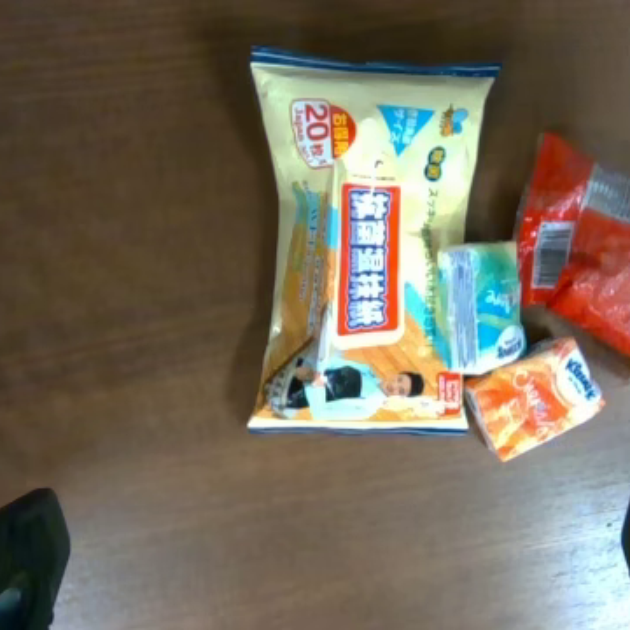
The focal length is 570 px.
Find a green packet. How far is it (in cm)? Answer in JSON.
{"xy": [478, 272], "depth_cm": 31.8}
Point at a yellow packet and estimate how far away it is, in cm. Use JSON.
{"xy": [370, 123], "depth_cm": 29.8}
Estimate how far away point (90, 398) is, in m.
0.350
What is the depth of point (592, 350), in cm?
37.9
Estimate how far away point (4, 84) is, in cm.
33.0
